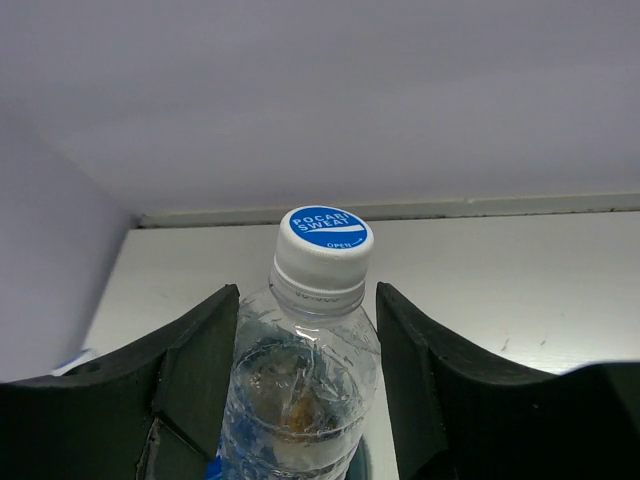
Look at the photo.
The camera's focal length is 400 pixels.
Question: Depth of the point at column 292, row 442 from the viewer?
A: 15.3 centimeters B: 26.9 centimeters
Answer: A: 15.3 centimeters

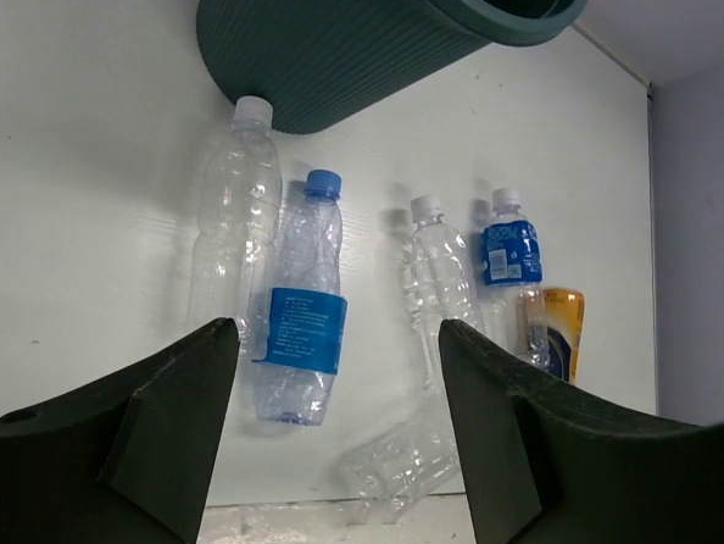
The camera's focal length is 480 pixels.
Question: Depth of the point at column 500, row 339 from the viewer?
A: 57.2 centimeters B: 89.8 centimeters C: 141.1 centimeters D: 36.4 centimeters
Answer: A: 57.2 centimeters

